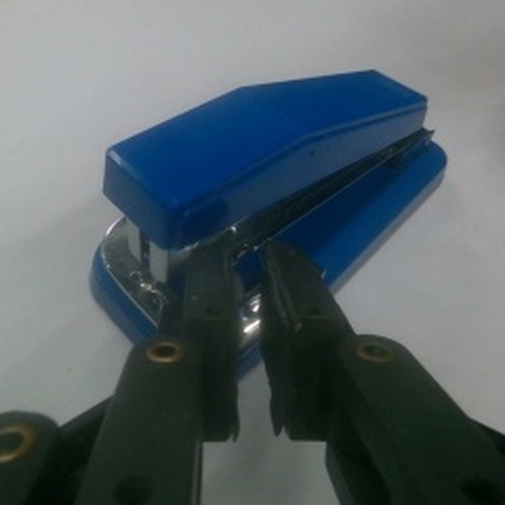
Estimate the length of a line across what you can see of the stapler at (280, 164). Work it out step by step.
Real span ≈ 11.0 cm
Edge pixels: (114, 318), (378, 74)
Apparent span = √((378 - 114)² + (318 - 74)²) = 359 px
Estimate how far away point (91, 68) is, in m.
0.21
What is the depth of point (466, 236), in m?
0.16
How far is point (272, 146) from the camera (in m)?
0.10
